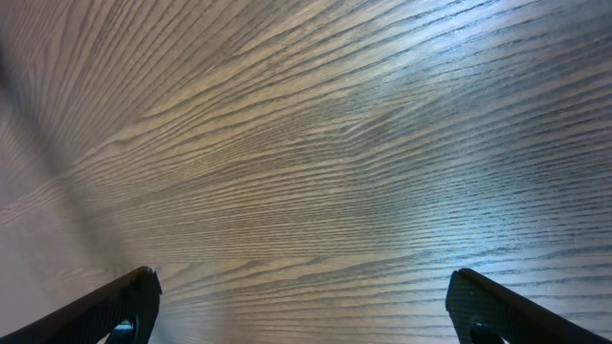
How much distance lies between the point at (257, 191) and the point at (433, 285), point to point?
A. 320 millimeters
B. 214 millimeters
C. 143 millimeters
C
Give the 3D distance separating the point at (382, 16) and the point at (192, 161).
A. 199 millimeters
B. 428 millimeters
A
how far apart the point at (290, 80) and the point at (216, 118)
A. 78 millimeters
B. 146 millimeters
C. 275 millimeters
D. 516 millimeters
A
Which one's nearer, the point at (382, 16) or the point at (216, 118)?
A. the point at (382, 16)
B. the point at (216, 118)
A
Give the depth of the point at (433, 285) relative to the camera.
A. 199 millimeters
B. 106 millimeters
A
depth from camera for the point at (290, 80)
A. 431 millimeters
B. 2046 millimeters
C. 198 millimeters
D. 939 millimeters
C
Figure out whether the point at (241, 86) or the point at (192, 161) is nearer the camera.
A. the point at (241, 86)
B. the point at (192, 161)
A
